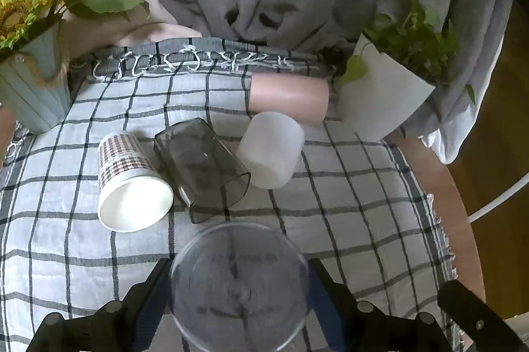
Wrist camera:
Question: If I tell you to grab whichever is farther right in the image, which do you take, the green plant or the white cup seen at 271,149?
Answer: The green plant.

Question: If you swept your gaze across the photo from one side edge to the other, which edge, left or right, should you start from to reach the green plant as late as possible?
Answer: Left.

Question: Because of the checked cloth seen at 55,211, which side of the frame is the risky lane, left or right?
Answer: Left.

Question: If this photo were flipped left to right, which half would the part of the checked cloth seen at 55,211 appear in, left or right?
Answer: Right.

